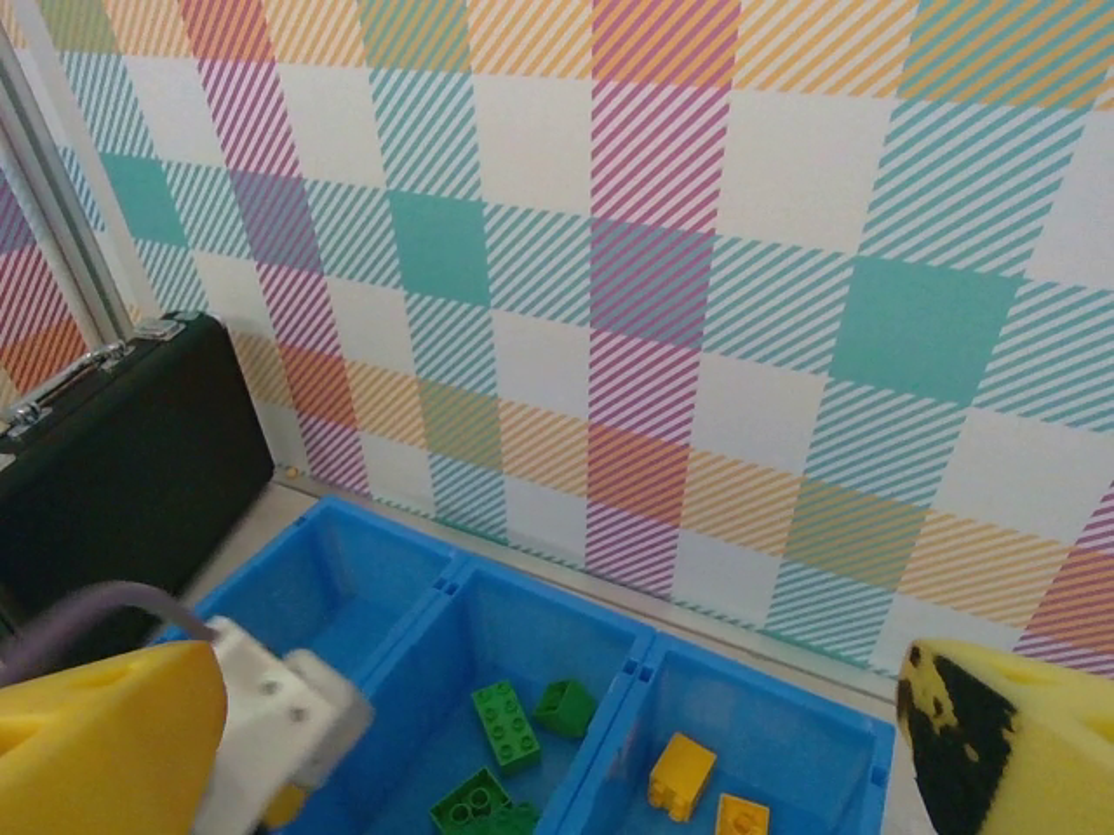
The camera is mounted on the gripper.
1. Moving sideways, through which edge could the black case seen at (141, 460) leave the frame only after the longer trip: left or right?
Right
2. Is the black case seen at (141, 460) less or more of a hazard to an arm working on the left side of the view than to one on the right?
More
